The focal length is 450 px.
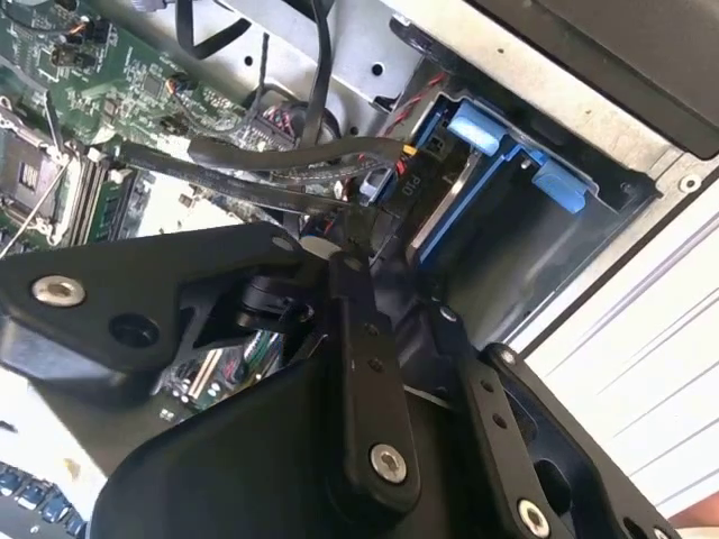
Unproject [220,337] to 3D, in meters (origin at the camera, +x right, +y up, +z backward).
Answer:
(-0.030, -0.015, -0.098)

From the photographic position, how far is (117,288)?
74 mm

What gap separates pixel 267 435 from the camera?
0.07 meters

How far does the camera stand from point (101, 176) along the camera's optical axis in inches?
12.57

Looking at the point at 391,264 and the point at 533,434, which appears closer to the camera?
the point at 533,434

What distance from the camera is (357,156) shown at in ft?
0.49

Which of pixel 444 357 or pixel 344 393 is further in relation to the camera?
pixel 444 357

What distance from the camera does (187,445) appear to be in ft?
0.20

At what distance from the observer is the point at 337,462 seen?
2.52 inches

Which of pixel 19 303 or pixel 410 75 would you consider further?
pixel 410 75

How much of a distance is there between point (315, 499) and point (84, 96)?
1.128ft

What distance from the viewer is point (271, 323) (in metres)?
0.11

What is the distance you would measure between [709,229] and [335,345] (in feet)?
0.99

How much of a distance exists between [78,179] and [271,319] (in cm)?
31.0

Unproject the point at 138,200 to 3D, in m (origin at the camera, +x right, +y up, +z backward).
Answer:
(-0.166, 0.052, -0.334)

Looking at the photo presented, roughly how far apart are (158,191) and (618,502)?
0.33 meters

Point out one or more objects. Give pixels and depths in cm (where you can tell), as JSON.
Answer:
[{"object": "black cable connector", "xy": [407, 181]}, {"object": "green motherboard", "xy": [102, 79], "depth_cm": 30.0}]

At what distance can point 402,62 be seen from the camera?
0.601 ft
